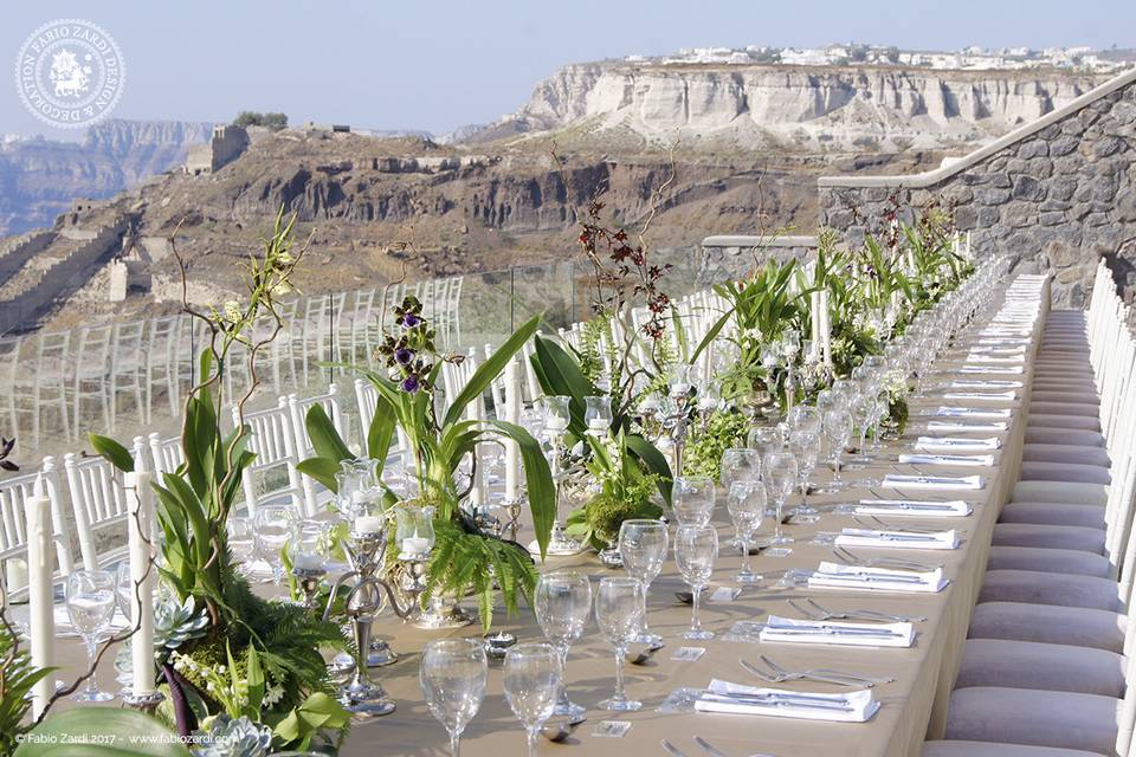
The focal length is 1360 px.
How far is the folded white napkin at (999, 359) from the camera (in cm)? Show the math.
Edge pixels: (965, 359), (1025, 358)
Real size ≈ 26.8 cm
Size in pixels = √((1025 - 965)² + (359 - 358)²) = 60 px
Distance = focal length × real size / size in pixels = 1360 × 26.8 / 60 = 607.5 cm
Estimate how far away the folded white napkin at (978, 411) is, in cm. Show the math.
Edge pixels: (936, 411), (1011, 415)
Real size ≈ 25.5 cm
Size in pixels = √((1011 - 936)² + (415 - 411)²) = 75 px
Distance = focal length × real size / size in pixels = 1360 × 25.5 / 75 = 462.4 cm
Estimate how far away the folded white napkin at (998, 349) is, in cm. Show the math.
Edge pixels: (972, 347), (1026, 350)
Real size ≈ 25.5 cm
Size in pixels = √((1026 - 972)² + (350 - 347)²) = 54 px
Distance = focal length × real size / size in pixels = 1360 × 25.5 / 54 = 642.2 cm
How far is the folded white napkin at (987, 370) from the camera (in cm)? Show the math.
Edge pixels: (960, 369), (1023, 370)
Real size ≈ 27.1 cm
Size in pixels = √((1023 - 960)² + (370 - 369)²) = 63 px
Distance = focal length × real size / size in pixels = 1360 × 27.1 / 63 = 585.0 cm
